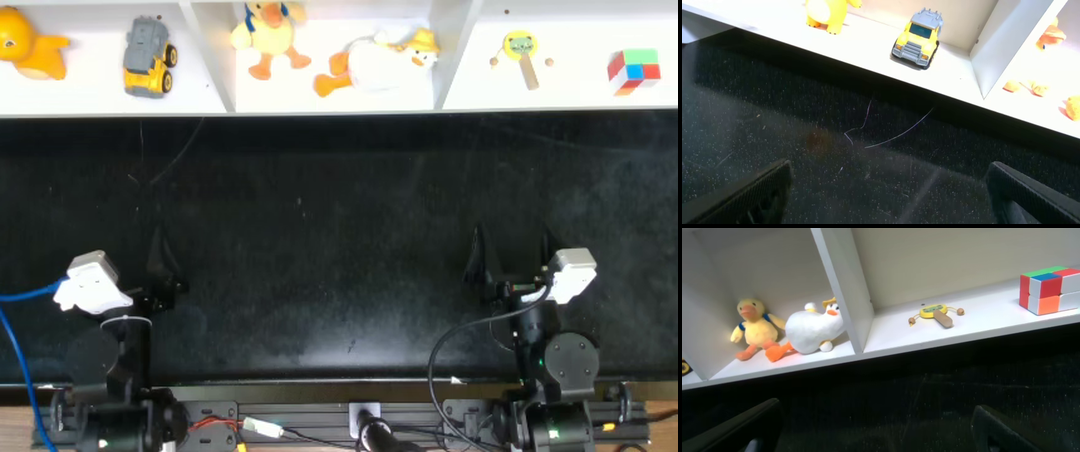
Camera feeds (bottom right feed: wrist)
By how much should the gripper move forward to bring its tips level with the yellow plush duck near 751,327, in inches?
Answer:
12 in
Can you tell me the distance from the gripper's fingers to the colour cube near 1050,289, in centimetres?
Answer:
30 cm
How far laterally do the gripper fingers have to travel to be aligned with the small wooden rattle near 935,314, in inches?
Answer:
4 in right
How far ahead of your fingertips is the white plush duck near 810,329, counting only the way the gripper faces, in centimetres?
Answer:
23 cm
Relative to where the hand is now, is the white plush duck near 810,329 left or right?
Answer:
left
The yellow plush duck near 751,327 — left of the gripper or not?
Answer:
yes
